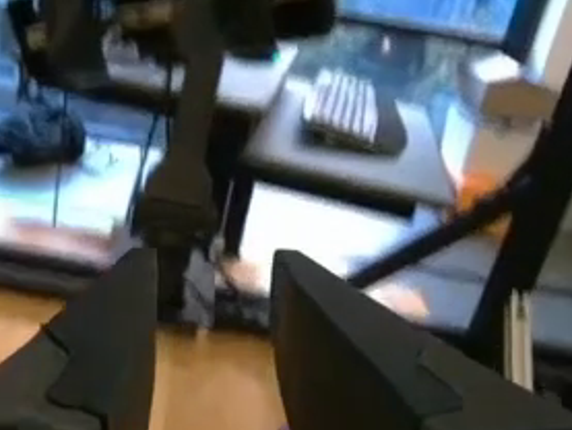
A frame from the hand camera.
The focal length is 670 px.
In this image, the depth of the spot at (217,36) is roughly 39.5 cm.
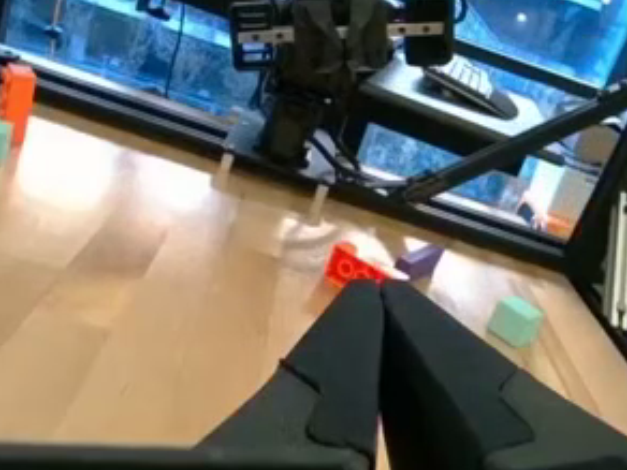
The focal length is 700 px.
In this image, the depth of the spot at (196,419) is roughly 38.7 cm.
